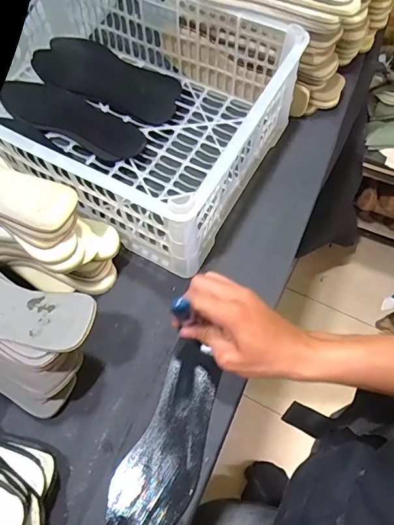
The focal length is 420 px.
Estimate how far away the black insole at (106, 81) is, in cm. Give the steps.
Edges: (35, 51), (175, 109)
Physical size ≈ 24.7 cm
Size in pixels = √((175 − 35)² + (109 − 51)²) = 152 px
Distance = focal length × physical size ÷ size in pixels = 420 × 24.7 ÷ 152 = 68.2 cm
